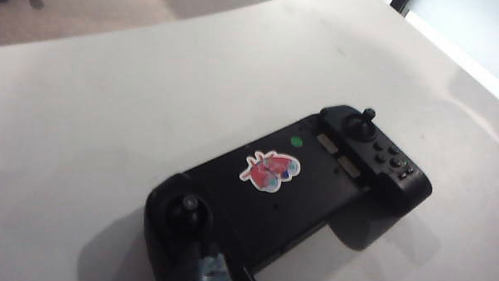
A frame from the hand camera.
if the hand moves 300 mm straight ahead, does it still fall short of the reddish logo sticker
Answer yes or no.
no
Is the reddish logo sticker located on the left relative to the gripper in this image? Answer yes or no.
no
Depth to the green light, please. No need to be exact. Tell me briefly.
Depth: 318 mm.
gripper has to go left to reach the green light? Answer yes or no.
no
